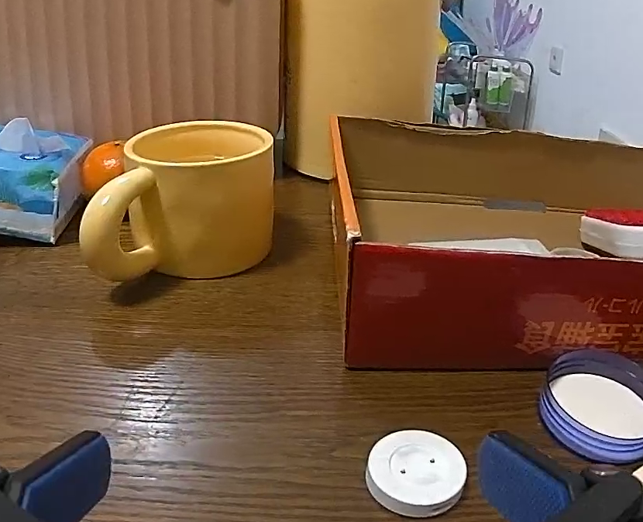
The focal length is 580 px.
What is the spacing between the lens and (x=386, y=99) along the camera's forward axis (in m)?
0.48

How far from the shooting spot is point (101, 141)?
47.1 cm

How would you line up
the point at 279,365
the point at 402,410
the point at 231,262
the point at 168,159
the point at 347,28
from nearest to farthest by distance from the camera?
the point at 402,410 < the point at 279,365 < the point at 231,262 < the point at 168,159 < the point at 347,28

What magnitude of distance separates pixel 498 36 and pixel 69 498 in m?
2.54

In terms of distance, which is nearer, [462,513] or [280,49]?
[462,513]

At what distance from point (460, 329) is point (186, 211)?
6.63 inches

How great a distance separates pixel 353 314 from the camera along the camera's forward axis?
265mm

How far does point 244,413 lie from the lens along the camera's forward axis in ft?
0.83

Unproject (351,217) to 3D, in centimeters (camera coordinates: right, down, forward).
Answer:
(1.4, -2.0, 27.1)

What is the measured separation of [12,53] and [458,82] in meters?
1.97

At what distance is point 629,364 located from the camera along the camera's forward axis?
26.8cm

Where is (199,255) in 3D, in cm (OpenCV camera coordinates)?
(-7.4, -0.3, 34.6)

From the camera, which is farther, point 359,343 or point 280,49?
point 280,49

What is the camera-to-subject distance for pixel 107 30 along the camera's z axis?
426 mm

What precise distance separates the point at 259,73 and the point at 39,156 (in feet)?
0.62

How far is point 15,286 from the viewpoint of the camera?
0.34 meters

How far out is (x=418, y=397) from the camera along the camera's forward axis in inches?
10.52

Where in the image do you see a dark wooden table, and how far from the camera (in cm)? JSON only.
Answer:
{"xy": [183, 366], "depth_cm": 27.9}
